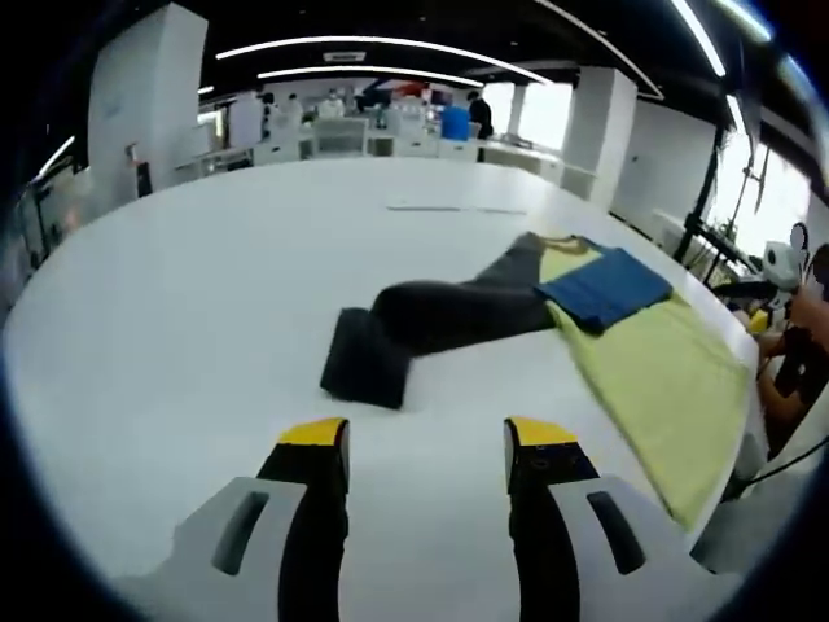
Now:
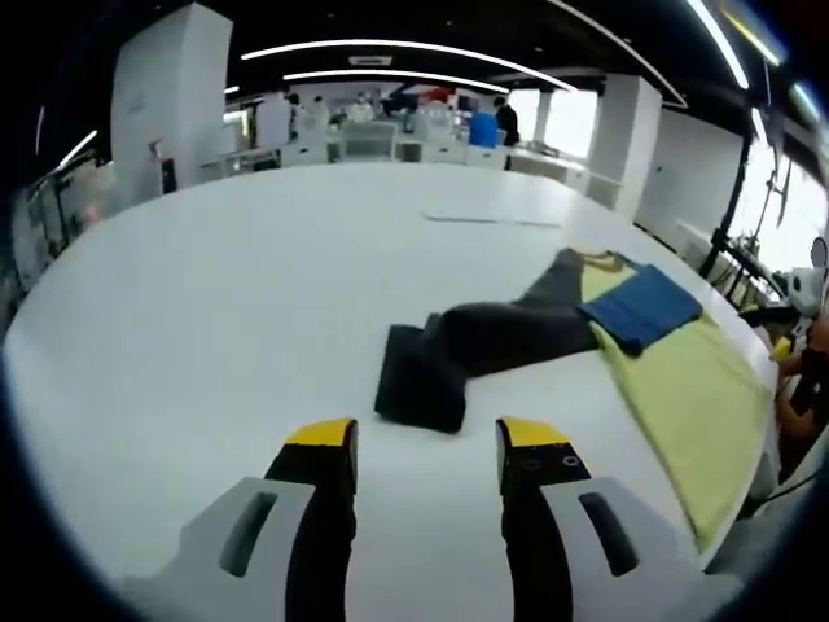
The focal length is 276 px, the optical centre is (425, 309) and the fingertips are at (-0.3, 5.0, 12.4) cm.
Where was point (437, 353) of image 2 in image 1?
[378, 331]
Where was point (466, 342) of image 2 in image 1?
[410, 320]
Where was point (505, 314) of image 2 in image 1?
[453, 292]
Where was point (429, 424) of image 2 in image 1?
[373, 400]
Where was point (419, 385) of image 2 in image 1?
[365, 364]
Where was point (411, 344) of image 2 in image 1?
[359, 325]
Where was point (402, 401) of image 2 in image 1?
[347, 379]
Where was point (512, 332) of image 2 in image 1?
[461, 311]
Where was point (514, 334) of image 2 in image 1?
[464, 314]
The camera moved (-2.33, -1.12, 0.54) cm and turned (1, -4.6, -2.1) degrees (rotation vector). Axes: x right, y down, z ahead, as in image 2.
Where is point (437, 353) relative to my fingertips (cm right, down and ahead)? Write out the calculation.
Same point in image 1: (378, 331)
Lens distortion: small
Without the rotation = (378, 331) rotated by (-1, 4.6, 2.1) degrees = (400, 334)
Shift in x = 400 − 437 = -37 px
Pixels from centre = 400 − 425 = -25 px
Depth = (focal length × move right − pixels from centre × move ahead) / shift = (276 × (-2.33) − (-25) × 0.54) / (-37) = (-643.08 − (-13.5)) / (-37) = -629.58 / (-37) = 17.0 cm
Right of the camera = (x − centre x) × depth / focal length = (437 − 425) × 17.0 / 276 = 0.7 cm
Down from the camera = (y − centre y) × depth / focal length = (353 − 309) × 17.0 / 276 = 2.7 cm
From the fingertips = (right, down, depth) − fingertips = (0.7, 2.7, 17.0) − (-0.3, 5.0, 12.4) = (1.0, -2.3, 4.6) cm
Would the fingertips close on that exact spot? no
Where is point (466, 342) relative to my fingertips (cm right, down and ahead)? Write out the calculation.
Same point in image 1: (410, 320)
Lens distortion: small
Without the rotation = (410, 320) rotated by (-1, 4.6, 2.1) degrees = (432, 325)
Shift in x = 432 − 466 = -34 px
Pixels from centre = 432 − 425 = 7 px
Depth = (focal length × move right − pixels from centre × move ahead) / shift = (276 × (-2.33) − 7 × 0.54) / (-34) = (-643.08 − 3.78) / (-34) = -646.86 / (-34) = 19.0 cm
Right of the camera = (x − centre x) × depth / focal length = (466 − 425) × 19.0 / 276 = 2.8 cm
Down from the camera = (y − centre y) × depth / focal length = (342 − 309) × 19.0 / 276 = 2.3 cm
From the fingertips = (right, down, depth) − fingertips = (2.8, 2.3, 19.0) − (-0.3, 5.0, 12.4) = (3.1, -2.7, 6.6) cm
Would the fingertips close on that exact spot? no
